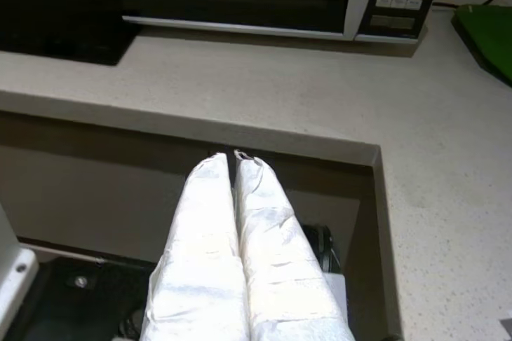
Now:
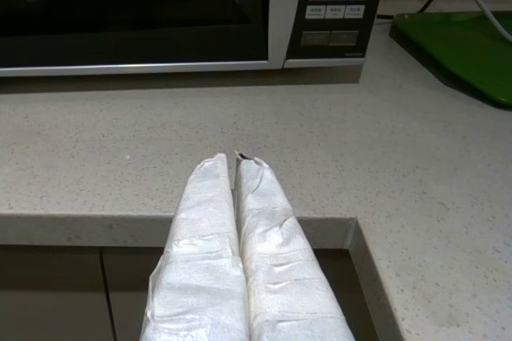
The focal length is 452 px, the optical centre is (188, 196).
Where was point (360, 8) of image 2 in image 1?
[418, 1]
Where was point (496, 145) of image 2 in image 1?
[499, 114]
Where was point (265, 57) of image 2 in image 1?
[341, 31]
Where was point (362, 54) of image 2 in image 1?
[415, 36]
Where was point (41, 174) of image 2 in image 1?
[181, 92]
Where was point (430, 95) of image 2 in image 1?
[464, 73]
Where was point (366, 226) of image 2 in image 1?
[384, 151]
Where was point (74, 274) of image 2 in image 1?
[190, 161]
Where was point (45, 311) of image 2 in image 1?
[164, 186]
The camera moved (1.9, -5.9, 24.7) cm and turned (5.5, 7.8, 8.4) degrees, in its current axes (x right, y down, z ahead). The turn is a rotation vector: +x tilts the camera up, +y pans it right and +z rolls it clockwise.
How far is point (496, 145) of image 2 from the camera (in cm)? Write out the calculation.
In image 1: (499, 114)
Lens distortion: small
Corrected for the turn = (499, 114) rotated by (-5.5, -7.8, -8.4) degrees = (401, 126)
Disparity in x = 401 - 496 = -95 px
Pixels from centre = 401 - 188 = 213 px
Depth = (focal length · move right - pixels from centre · move ahead) / disparity = (452 · 1.9 - 213 · 24.7) / (-95) = (858.8 - 5261.1) / (-95) = -4402.3 / (-95) = 46.3 cm
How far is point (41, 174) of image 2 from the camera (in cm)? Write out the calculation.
In image 1: (181, 92)
Lens distortion: small
Corrected for the turn = (181, 92) rotated by (-5.5, -7.8, -8.4) degrees = (108, 142)
Disparity in x = 108 - 41 = 67 px
Pixels from centre = 108 - 188 = -80 px
Depth = (focal length · move right - pixels from centre · move ahead) / disparity = (452 · 1.9 - (-80) · 24.7) / 67 = (858.8 - (-1976)) / 67 = 2834.8 / 67 = 42.3 cm
